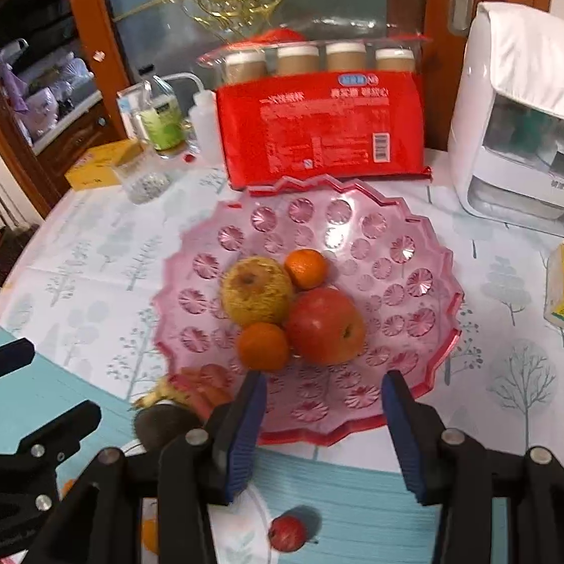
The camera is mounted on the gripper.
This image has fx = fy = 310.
Determine whether the small red apple near 326,331 is narrower than 10 cm.
Yes
Which is closer to the camera if you compare the red bag near 301,126 and the white appliance? Answer in a sentence.
The white appliance is in front.
